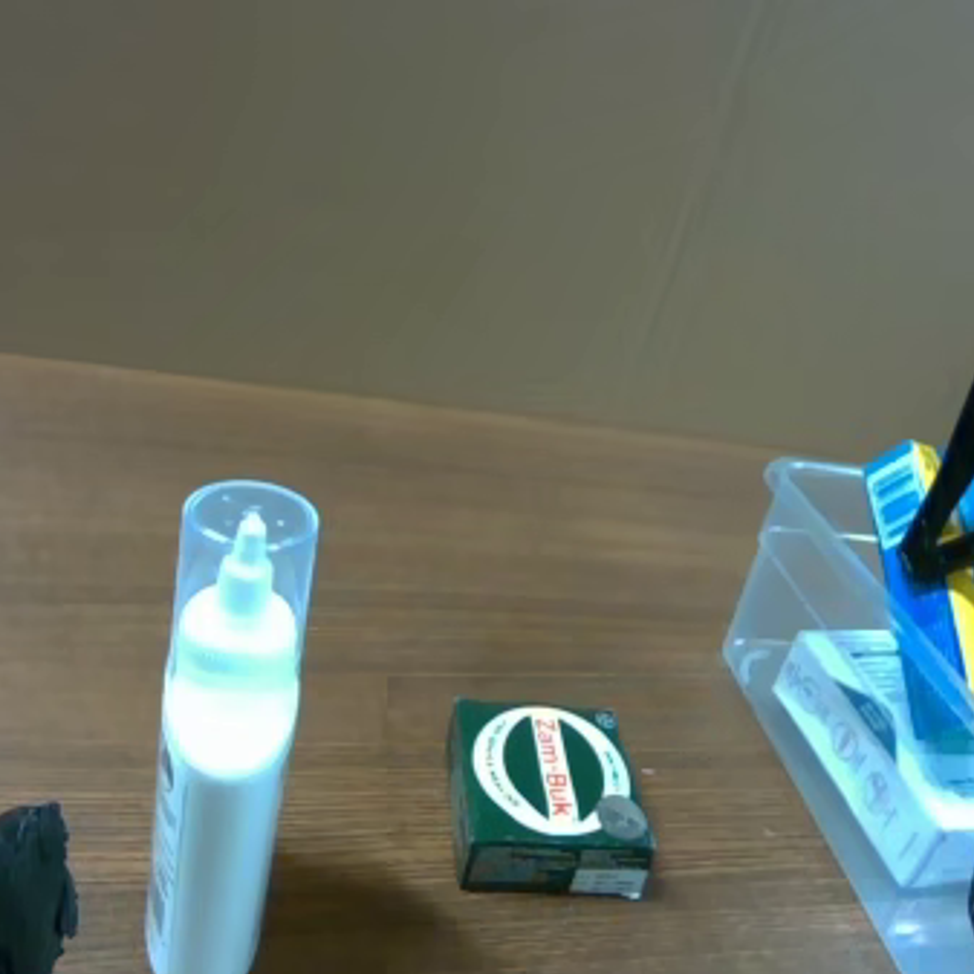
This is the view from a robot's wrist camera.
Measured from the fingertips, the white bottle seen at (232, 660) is 4.9in away.
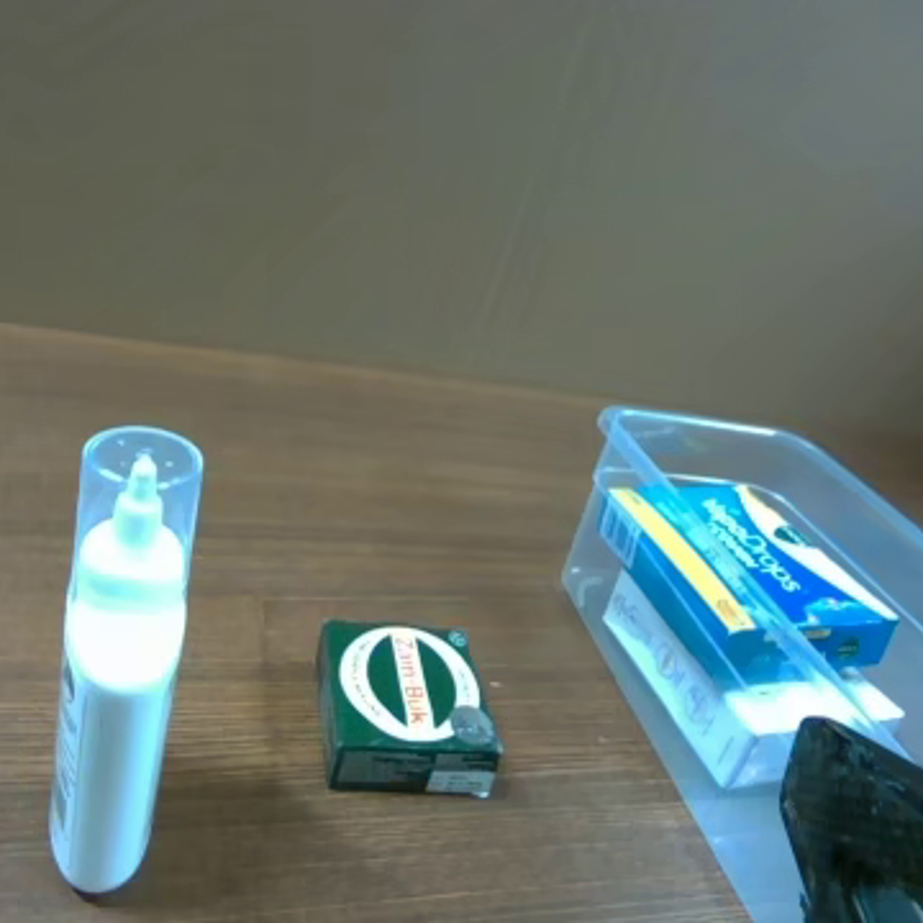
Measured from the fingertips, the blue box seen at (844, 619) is 12.1in away.
